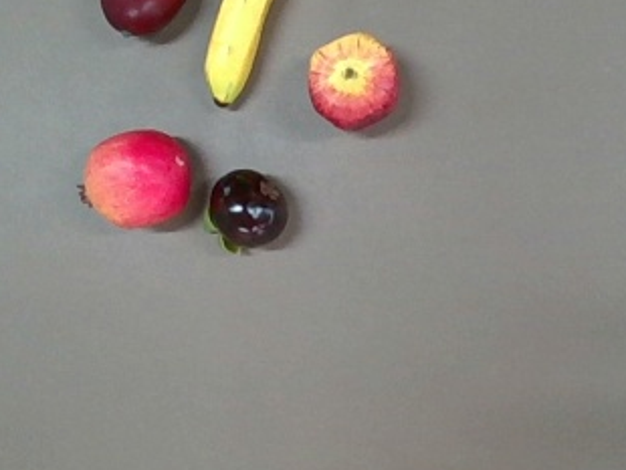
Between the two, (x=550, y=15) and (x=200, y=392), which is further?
(x=200, y=392)

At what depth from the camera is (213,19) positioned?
653mm

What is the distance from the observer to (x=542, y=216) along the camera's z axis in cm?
61.7

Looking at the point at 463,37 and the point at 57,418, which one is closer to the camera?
the point at 463,37

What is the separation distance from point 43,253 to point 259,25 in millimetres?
262

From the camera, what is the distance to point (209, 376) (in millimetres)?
661

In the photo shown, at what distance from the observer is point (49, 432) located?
0.68 meters

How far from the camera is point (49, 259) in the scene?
678 millimetres

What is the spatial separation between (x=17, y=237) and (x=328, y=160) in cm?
27.0

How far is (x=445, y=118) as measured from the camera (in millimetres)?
627

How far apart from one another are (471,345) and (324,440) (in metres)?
0.15

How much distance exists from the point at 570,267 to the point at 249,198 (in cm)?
25.9

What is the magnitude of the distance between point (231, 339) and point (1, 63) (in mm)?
294

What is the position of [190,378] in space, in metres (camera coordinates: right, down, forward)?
(-0.102, 0.121, 0.664)

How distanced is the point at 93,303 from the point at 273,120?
0.22 metres

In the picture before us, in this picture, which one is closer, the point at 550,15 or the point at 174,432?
the point at 550,15

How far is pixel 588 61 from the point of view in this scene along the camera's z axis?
60.8 centimetres

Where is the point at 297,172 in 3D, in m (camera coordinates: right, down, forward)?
(-0.011, -0.050, 0.645)

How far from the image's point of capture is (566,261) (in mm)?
615

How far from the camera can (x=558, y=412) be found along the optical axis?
0.62 metres

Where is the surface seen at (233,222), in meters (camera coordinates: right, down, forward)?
(-0.059, -0.008, 0.601)
